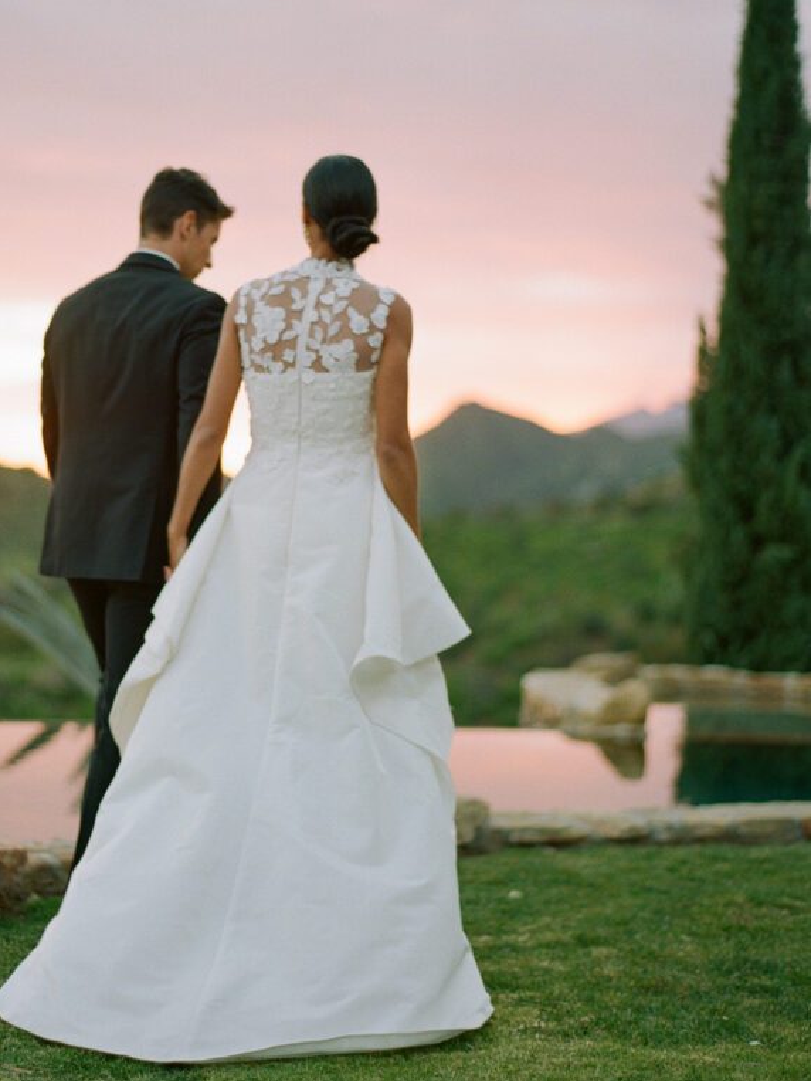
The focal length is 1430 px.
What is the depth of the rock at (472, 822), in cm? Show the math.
Edges: (473, 799), (471, 851)
True size ≈ 17.7 cm
Size in pixels = √((473 - 471)² + (851 - 799)²) = 52 px
Depth = focal length × true size / size in pixels = 1430 × 17.7 / 52 = 486.8 cm
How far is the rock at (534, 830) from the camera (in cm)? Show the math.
Edges: (488, 830), (592, 830)
True size ≈ 36.2 cm
Size in pixels = 592 - 488 = 104 px
Depth = focal length × true size / size in pixels = 1430 × 36.2 / 104 = 497.8 cm
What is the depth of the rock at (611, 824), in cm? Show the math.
Edges: (582, 820), (651, 815)
True size ≈ 24.8 cm
Size in pixels = √((651 - 582)² + (820 - 815)²) = 69 px
Depth = focal length × true size / size in pixels = 1430 × 24.8 / 69 = 514.0 cm
